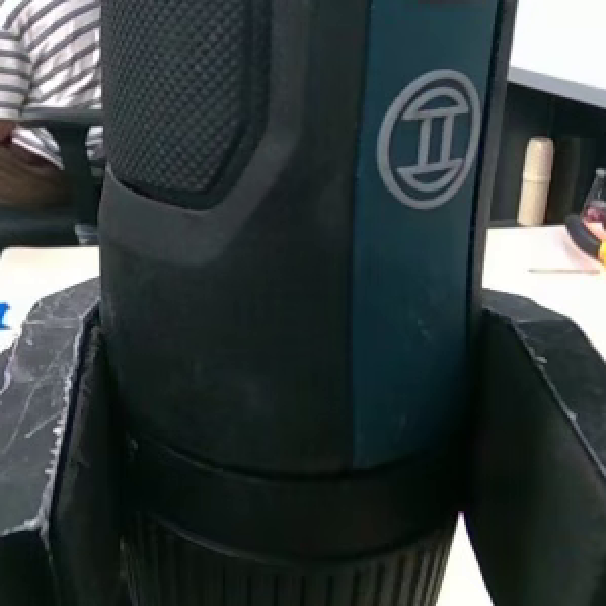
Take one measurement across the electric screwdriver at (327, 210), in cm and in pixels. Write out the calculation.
Actual size: about 3.4 cm
Edges: (102, 210), (485, 210)
Size in pixels = 485 - 102 = 383 px
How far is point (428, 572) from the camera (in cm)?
8.3
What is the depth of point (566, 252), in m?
0.677
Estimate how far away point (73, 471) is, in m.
0.062
